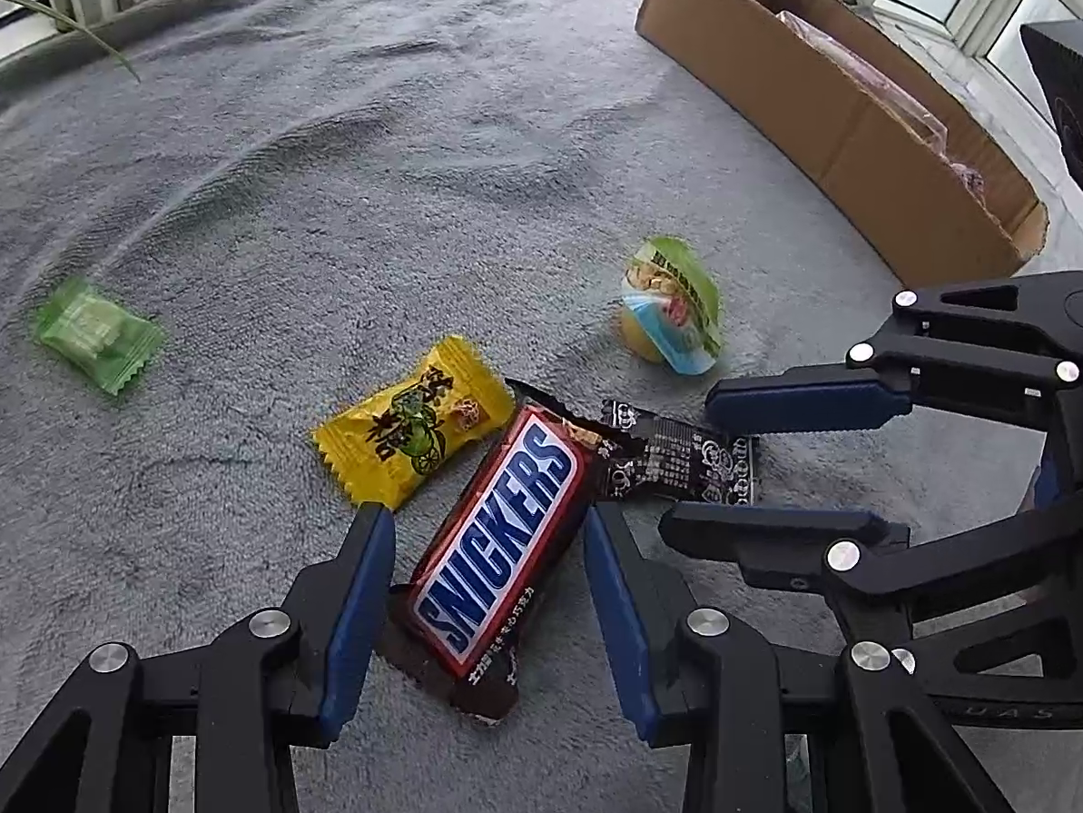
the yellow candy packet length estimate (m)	0.05
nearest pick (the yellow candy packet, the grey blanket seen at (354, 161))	yellow candy packet
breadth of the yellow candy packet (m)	0.02
